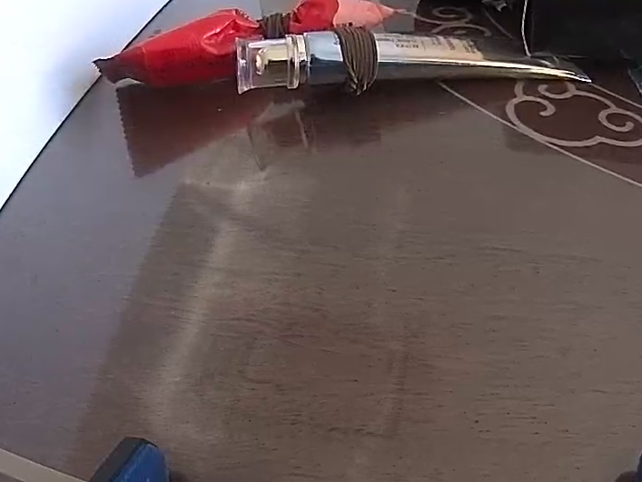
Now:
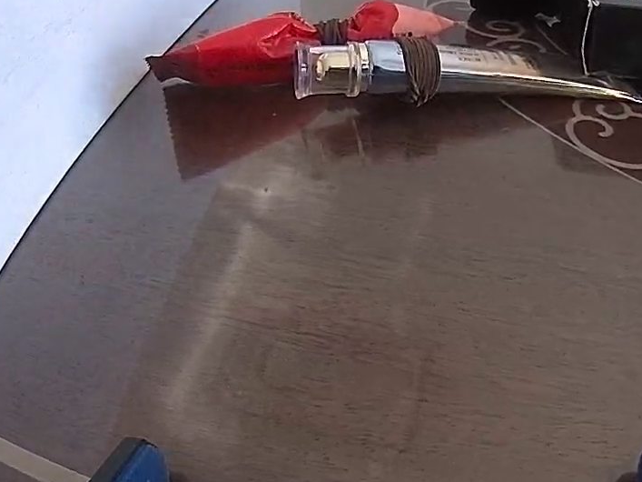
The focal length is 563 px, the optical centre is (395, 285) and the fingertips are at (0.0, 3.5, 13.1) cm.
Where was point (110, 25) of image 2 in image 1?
[61, 30]
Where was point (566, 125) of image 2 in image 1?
[507, 107]
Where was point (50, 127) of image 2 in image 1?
[5, 133]
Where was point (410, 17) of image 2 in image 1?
[350, 8]
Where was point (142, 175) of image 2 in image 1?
[97, 175]
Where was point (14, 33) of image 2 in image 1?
out of view
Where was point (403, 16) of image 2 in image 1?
[343, 7]
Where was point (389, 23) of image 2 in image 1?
[329, 14]
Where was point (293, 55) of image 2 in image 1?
[234, 50]
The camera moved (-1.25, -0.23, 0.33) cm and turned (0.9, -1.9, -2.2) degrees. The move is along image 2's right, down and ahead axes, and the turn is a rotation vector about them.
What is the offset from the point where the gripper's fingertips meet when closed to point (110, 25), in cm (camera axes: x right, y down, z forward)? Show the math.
Same point in image 1: (61, 30)
Lens distortion: too large to triangulate
Depth: about 19.4 cm
Right of the camera: about -11.9 cm
Down from the camera: about -10.8 cm
From the fingertips = (right, down, depth) - fingertips = (-11.9, -10.8, 19.4) - (0.0, 3.5, 13.1) = (-11.9, -14.3, 6.3) cm
If I closed now, would that point be between the fingertips? no
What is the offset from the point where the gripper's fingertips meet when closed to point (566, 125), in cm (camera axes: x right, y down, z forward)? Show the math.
Same point in image 1: (507, 107)
Lens distortion: too large to triangulate
Depth: about 20.5 cm
Right of the camera: about 6.6 cm
Down from the camera: about -6.2 cm
From the fingertips = (right, down, depth) - fingertips = (6.6, -6.2, 20.5) - (0.0, 3.5, 13.1) = (6.6, -9.7, 7.4) cm
If I closed now, would that point be between the fingertips? no
